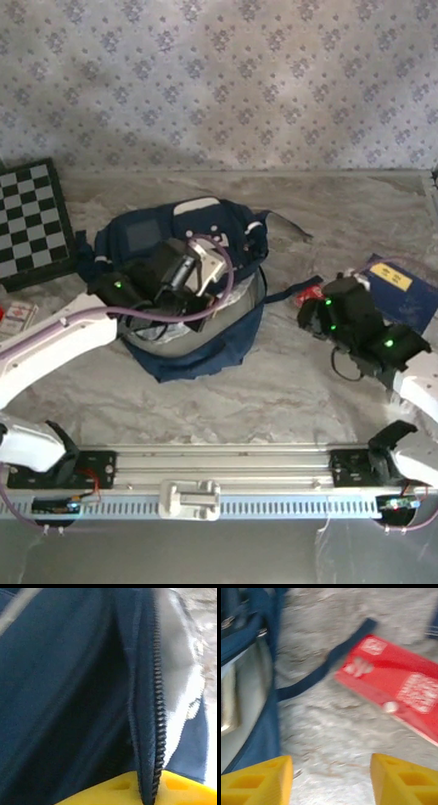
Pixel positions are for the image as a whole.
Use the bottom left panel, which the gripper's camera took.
Question: From this vantage point, how far off is the point at column 76, row 700? (in cm) Roughly is fine. Spell it out.
Answer: nineteen centimetres

Question: distance camera the point at column 42, row 781
(in cm) Roughly is fine. Spell it out.
Answer: nineteen centimetres

Question: Say the depth of the point at column 2, row 669. (in cm) Roughly is fine. Spell it out.
Answer: twenty centimetres

Question: I want to know how far the point at column 43, row 600 is from the camera. (in cm) Roughly is fine. Spell it out.
Answer: twenty centimetres

Question: How far would I have to move to get from the point at column 42, row 781 to the point at column 2, row 669 in a straight line? (in cm) Roughly is fine. Spell it out.
Answer: seven centimetres

